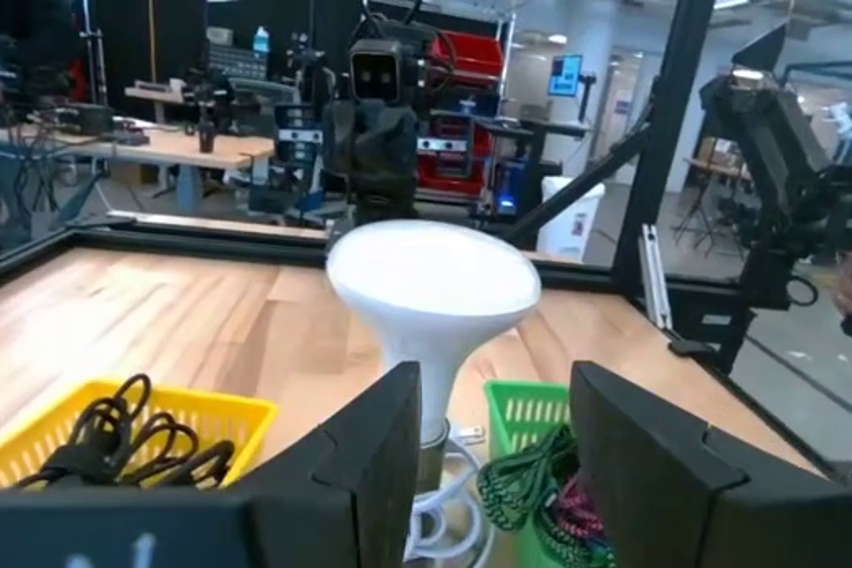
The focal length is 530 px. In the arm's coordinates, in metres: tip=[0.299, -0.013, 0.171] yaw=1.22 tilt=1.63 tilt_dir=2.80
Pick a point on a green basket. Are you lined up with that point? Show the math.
Green basket: at (529, 406)
Spot straight below the gripper: below the image
Error right in the image: about 0.062 m
Error up in the image: about 0.232 m
Image right, in the arm's axes = (cos(yaw), sin(yaw)) = (cos(1.22), sin(1.22)) = (0.344, 0.939)
Image up, in the arm's axes = (-sin(yaw), cos(yaw)) = (-0.939, 0.344)
Move = error right * image right + error up * image up = 0.062 * (0.344, 0.939) + 0.232 * (-0.939, 0.344) = (-0.197, 0.138) m
Target = tip + move = (0.299, -0.013) + (-0.197, 0.138) = (0.102, 0.125) m
Length of the move = sqrt((-0.197)^2 + 0.138^2) = 0.241 m
Lined up (within 0.02 m)? 0.241 >= 0.02, so no
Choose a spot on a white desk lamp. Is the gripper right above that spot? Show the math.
White desk lamp: at (438, 284)
Spot straight below the gripper: below the image
Error right in the image: about -0.015 m
Error up in the image: about 0.110 m
Image right, in the arm's axes = (cos(yaw), sin(yaw)) = (cos(1.22), sin(1.22)) = (0.344, 0.939)
Image up, in the arm's axes = (-sin(yaw), cos(yaw)) = (-0.939, 0.344)
Move = error right * image right + error up * image up = -0.015 * (0.344, 0.939) + 0.110 * (-0.939, 0.344) = (-0.108, 0.024) m
Target = tip + move = (0.299, -0.013) + (-0.108, 0.024) = (0.191, 0.011) m
Length of the move = sqrt((-0.108)^2 + 0.024^2) = 0.111 m
Lined up (within 0.02 m)? 0.111 >= 0.02, so no
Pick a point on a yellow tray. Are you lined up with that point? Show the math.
Yellow tray: at (226, 416)
Spot straight below the gripper: below the image
Error right in the image: about -0.125 m
Error up in the image: about 0.169 m
Image right, in the arm's axes = (cos(yaw), sin(yaw)) = (cos(1.22), sin(1.22)) = (0.344, 0.939)
Image up, in the arm's axes = (-sin(yaw), cos(yaw)) = (-0.939, 0.344)
Move = error right * image right + error up * image up = -0.125 * (0.344, 0.939) + 0.169 * (-0.939, 0.344) = (-0.202, -0.059) m
Target = tip + move = (0.299, -0.013) + (-0.202, -0.059) = (0.097, -0.072) m
Length of the move = sqrt((-0.202)^2 + (-0.059)^2) = 0.210 m
Lined up (within 0.02 m)? 0.210 >= 0.02, so no
